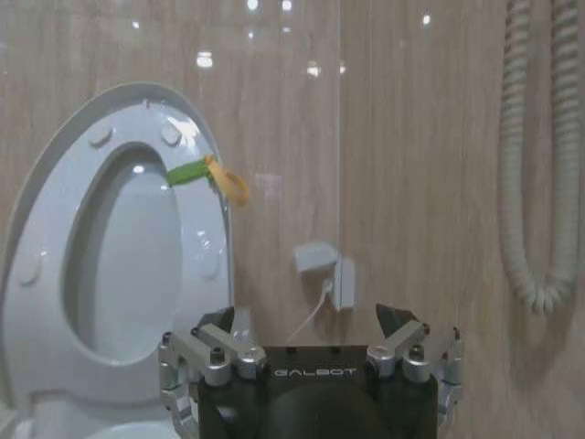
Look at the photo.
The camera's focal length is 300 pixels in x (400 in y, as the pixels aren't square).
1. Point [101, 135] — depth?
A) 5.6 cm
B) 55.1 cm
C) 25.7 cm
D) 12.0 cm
B)
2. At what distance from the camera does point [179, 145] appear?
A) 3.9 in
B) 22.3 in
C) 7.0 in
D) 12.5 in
B)
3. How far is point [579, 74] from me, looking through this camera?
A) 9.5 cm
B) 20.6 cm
B)
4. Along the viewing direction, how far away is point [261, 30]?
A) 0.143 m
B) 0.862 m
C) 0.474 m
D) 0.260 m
B)
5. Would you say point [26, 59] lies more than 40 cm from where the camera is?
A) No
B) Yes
B)
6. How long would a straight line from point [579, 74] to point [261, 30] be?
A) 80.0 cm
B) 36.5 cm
A)
